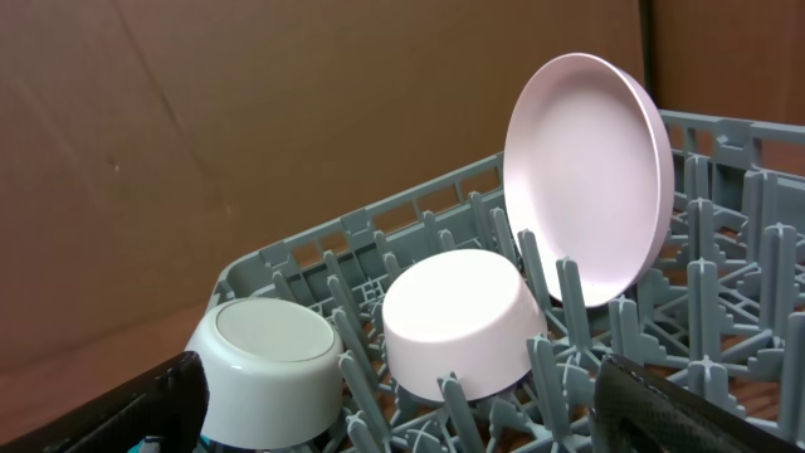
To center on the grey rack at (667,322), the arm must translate right.
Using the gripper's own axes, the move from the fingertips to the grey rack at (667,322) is 7.5 inches right, 4.4 inches down and 6.4 inches forward.
